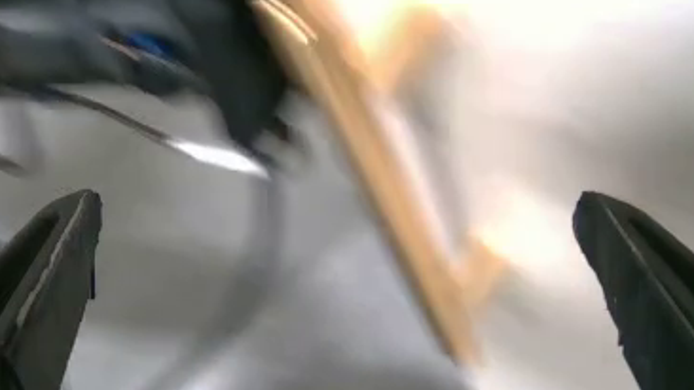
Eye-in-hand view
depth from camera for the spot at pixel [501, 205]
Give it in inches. approximately 11.9 inches
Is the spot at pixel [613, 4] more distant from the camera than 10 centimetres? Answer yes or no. yes
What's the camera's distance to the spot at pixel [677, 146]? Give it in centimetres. approximately 18.8 centimetres
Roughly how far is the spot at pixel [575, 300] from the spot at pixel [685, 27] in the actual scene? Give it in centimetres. approximately 18.7 centimetres
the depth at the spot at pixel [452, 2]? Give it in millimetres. approximately 218 millimetres
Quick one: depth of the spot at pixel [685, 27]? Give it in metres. approximately 0.158 metres
